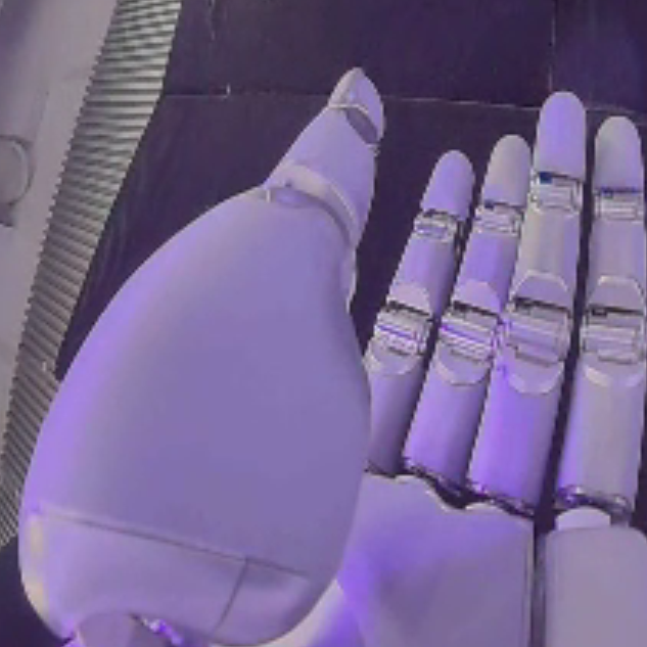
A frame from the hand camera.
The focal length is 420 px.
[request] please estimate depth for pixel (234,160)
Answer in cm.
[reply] It's about 92.9 cm away.
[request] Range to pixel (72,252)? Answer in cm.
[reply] About 129.0 cm.
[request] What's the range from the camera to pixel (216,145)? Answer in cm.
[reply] Approximately 95.9 cm.
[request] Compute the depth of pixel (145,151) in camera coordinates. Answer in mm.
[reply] Close to 1083 mm.
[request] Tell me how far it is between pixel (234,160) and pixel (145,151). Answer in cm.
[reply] 35.2 cm
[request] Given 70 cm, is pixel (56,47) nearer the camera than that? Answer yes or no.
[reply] no
